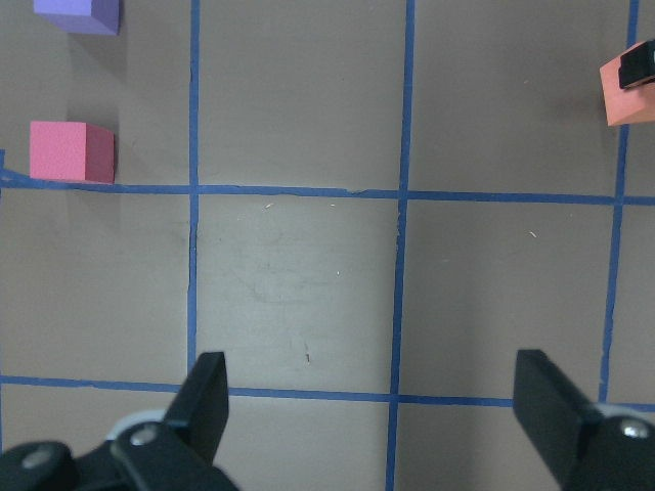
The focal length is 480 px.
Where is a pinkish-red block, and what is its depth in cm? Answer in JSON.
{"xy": [72, 152], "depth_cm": 49.1}
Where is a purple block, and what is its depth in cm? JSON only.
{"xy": [74, 15], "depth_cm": 48.5}
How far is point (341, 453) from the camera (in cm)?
56.7
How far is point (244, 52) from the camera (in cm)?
53.4
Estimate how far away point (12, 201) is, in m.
0.56
